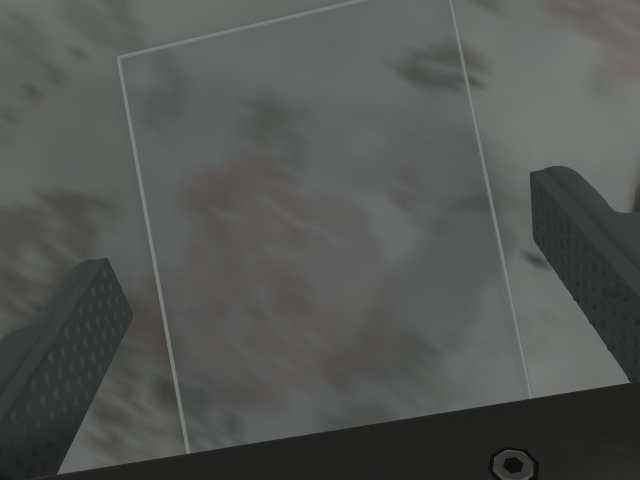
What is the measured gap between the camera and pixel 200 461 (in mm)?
66

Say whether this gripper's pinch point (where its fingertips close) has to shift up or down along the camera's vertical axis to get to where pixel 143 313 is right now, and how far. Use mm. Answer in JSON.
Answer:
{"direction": "down", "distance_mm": 20}

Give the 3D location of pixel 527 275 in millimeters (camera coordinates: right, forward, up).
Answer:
(59, 164, -10)

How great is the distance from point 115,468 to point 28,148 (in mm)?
144

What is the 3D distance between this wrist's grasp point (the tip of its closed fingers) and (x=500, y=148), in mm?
61

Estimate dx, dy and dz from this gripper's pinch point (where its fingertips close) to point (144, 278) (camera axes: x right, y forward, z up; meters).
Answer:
(-0.054, 0.024, -0.010)

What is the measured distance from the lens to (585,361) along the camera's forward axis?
0.161 m

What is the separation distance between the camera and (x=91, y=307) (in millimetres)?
140

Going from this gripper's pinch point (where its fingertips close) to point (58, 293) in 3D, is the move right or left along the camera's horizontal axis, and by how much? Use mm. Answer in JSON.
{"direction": "left", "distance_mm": 63}

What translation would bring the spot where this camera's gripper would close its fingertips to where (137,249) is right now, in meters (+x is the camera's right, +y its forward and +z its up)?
(-0.056, 0.025, -0.001)

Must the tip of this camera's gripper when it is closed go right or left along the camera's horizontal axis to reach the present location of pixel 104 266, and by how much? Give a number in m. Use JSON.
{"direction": "left", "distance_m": 0.056}

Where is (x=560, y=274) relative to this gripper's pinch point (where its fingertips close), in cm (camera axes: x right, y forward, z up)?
(5.5, -2.2, -0.6)

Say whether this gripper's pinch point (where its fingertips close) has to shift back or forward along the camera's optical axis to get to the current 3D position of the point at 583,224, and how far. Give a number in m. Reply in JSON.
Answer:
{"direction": "back", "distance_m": 0.037}

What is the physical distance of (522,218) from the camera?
0.538ft

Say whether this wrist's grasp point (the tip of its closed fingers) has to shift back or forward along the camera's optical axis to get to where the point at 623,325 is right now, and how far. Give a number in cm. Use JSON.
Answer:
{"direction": "back", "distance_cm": 5.1}

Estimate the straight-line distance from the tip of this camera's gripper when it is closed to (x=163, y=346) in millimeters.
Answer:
60

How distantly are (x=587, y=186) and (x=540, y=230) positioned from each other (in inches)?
0.64

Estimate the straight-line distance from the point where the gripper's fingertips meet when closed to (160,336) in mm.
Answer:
60

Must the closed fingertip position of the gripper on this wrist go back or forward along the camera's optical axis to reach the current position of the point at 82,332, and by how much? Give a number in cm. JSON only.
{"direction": "back", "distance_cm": 1.9}
